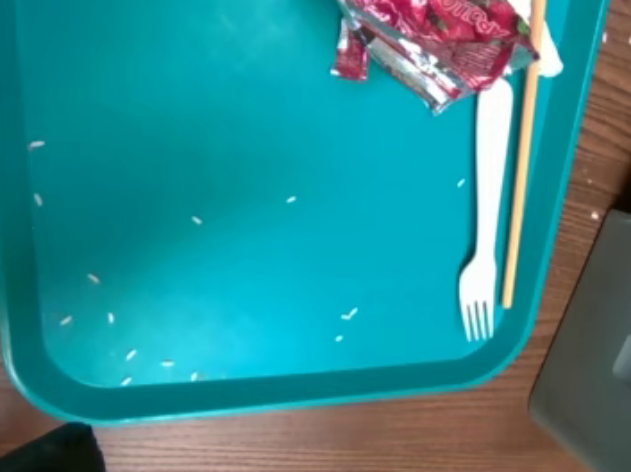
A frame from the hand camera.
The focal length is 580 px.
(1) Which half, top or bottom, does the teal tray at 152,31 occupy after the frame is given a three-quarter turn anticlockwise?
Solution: top
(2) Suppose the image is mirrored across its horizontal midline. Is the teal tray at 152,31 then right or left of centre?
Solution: left
